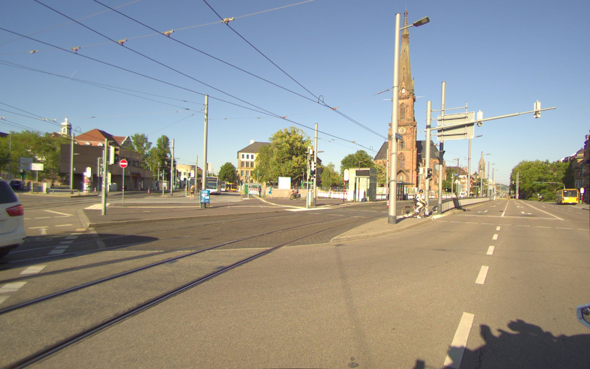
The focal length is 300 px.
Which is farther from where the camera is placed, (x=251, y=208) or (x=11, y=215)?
(x=251, y=208)

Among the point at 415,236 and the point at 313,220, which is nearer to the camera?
the point at 415,236

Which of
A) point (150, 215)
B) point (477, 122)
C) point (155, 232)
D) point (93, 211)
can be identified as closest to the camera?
point (155, 232)

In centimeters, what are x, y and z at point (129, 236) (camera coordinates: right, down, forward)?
(-486, 139, 875)

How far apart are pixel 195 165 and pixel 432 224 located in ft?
174

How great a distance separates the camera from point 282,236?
9494mm

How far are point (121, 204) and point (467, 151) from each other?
38181 mm

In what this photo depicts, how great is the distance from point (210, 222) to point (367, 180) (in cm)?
2919

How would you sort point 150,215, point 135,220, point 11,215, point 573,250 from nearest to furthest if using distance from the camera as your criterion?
point 11,215
point 573,250
point 135,220
point 150,215

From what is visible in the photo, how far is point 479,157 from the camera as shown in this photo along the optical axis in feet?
179

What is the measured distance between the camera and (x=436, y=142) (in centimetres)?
2180

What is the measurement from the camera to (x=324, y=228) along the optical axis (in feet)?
39.0

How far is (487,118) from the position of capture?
17.4m

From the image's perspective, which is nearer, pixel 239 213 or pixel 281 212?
pixel 239 213

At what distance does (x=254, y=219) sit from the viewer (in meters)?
14.2

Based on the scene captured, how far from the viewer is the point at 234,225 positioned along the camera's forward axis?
1190cm

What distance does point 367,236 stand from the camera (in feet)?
32.1

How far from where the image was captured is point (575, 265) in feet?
20.1

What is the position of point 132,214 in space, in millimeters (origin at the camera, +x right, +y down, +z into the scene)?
(-7976, 1280, 14640)

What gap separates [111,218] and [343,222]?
9950mm

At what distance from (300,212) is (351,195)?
2154cm

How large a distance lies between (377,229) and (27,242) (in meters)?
9.32

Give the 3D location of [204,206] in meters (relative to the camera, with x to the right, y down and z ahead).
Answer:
(-6.30, 1.31, 20.50)
